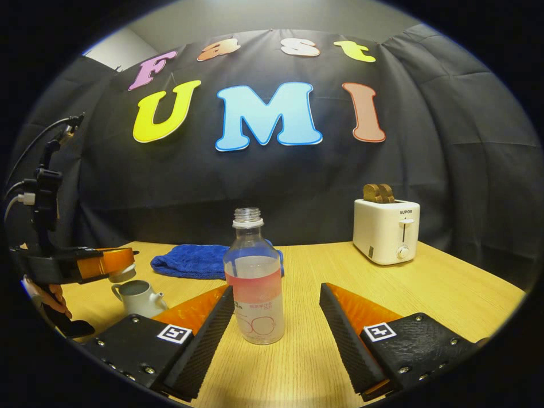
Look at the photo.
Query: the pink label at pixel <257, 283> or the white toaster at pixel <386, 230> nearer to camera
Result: the pink label
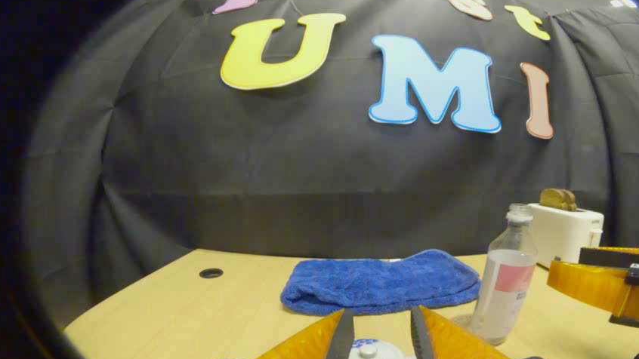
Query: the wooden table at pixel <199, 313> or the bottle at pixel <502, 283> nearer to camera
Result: the bottle
